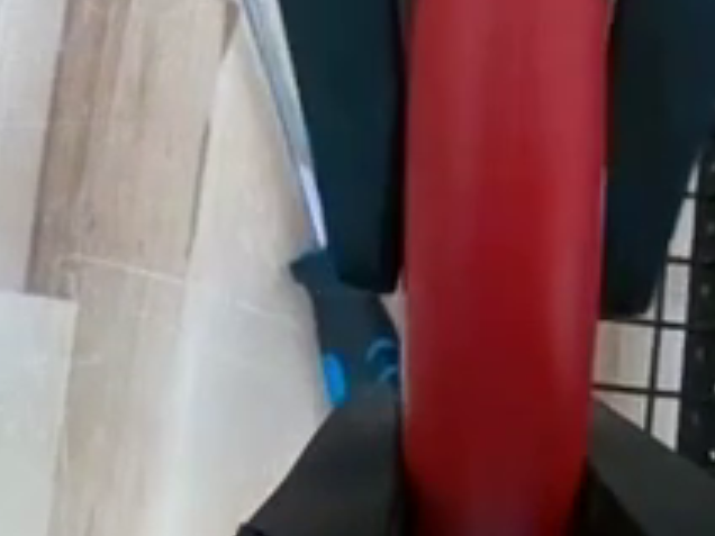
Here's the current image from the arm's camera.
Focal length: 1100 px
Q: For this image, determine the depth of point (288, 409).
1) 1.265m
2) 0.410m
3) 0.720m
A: 2)
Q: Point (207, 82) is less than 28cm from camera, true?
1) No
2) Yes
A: 1)
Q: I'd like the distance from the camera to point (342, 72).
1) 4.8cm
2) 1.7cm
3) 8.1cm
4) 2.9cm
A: 3)
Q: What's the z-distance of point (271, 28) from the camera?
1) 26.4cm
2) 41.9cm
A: 2)
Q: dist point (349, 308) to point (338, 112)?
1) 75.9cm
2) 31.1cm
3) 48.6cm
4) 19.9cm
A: 2)
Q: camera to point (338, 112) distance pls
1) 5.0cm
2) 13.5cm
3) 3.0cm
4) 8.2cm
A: 4)
